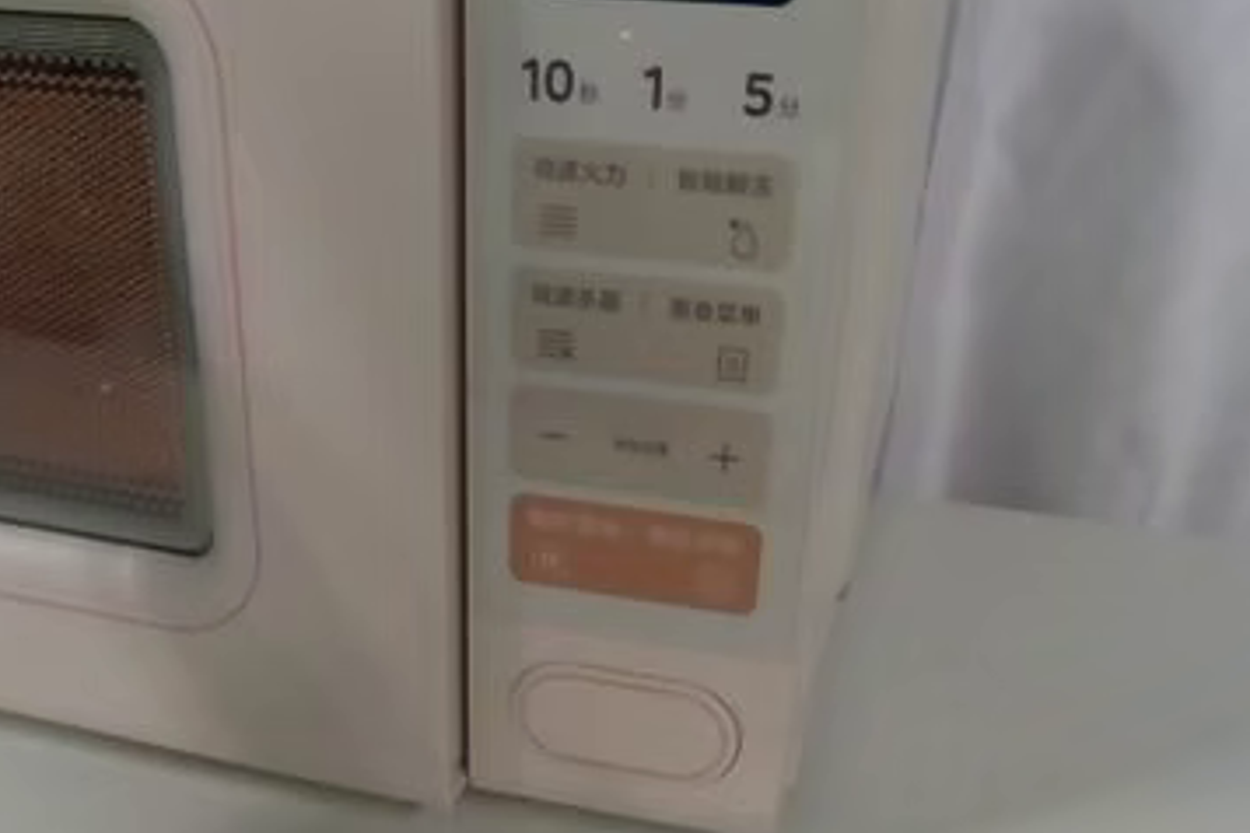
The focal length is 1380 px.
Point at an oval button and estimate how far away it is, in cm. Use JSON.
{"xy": [621, 726], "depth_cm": 34.2}
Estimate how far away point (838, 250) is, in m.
0.278
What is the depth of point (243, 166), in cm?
30.5
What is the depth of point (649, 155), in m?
0.277
